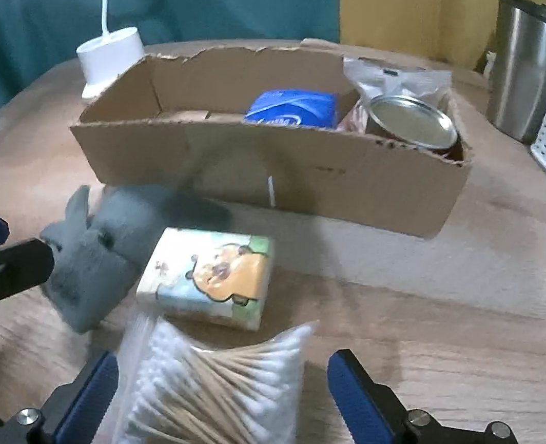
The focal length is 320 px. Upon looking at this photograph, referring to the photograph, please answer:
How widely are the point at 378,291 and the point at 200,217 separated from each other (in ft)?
0.37

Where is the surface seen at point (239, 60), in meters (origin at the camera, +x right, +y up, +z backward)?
(-0.023, 0.139, -0.244)

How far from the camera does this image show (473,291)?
0.533 ft

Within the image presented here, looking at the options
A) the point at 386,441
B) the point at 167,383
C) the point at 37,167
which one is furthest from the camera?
the point at 37,167

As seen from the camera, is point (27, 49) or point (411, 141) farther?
point (27, 49)

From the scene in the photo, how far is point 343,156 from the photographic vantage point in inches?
6.20

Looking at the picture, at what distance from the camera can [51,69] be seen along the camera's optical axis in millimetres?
524

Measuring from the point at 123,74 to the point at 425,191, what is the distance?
0.25 metres

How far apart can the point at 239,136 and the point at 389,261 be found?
111 mm

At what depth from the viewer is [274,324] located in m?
0.16

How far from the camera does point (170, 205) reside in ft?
0.59

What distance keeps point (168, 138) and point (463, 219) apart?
8.09 inches

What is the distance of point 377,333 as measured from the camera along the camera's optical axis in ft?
0.49

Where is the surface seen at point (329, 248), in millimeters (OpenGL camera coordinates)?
(34, -15, -186)

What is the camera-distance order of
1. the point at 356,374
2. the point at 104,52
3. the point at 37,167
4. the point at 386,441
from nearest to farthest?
the point at 386,441 → the point at 356,374 → the point at 37,167 → the point at 104,52

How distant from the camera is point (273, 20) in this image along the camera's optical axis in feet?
1.46

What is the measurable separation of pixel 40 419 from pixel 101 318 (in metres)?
0.11

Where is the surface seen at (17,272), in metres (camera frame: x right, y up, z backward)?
(-0.095, -0.016, -0.088)

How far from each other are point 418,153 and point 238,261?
10.6 centimetres

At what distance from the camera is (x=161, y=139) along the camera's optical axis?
0.17 metres

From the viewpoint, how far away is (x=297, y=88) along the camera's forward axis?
0.830 feet

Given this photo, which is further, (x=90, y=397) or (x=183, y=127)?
(x=183, y=127)

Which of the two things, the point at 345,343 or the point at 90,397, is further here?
the point at 345,343
